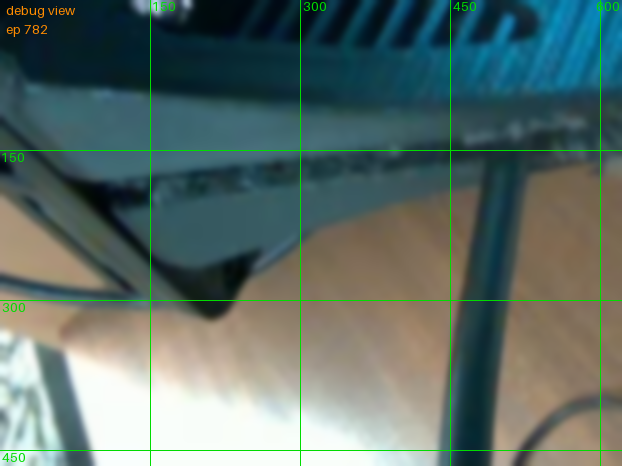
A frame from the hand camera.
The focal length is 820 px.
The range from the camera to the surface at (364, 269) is 698 mm.
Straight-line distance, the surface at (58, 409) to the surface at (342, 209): 2440 mm.
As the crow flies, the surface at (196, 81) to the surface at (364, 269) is 601 mm.
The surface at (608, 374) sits 515 mm from the camera.
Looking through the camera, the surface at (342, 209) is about 121 mm away.
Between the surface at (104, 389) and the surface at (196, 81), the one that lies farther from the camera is the surface at (104, 389).
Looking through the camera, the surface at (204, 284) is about 154 mm away.
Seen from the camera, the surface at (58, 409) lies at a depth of 2408 mm.
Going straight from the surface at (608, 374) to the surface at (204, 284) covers 429 mm.
